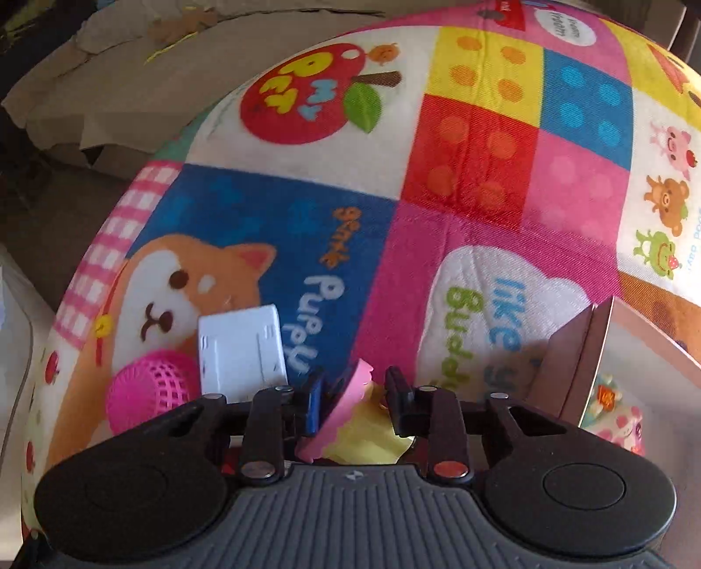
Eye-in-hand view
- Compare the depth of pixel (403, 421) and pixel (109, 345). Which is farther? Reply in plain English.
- For pixel (403, 421) versus pixel (109, 345), the deeper object is pixel (109, 345).
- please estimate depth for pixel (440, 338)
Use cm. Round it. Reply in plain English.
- Pixel (440, 338) is at a depth of 19 cm.
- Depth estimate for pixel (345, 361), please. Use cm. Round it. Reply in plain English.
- Looking through the camera, pixel (345, 361) is about 19 cm away.
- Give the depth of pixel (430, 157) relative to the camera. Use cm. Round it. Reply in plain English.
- Pixel (430, 157) is at a depth of 23 cm.
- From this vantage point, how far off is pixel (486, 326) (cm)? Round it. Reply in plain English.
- Pixel (486, 326) lies at roughly 19 cm from the camera.
